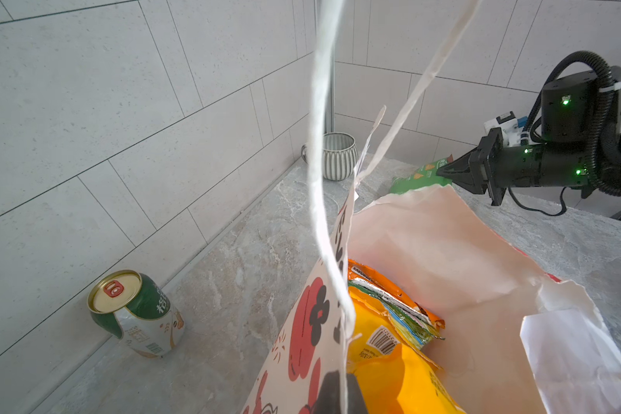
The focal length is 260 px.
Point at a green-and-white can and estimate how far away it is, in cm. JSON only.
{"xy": [131, 309], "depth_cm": 29.1}
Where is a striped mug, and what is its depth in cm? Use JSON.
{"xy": [333, 166], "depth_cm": 60.5}
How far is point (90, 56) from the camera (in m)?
0.29
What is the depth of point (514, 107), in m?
0.56
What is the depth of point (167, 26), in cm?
34.6
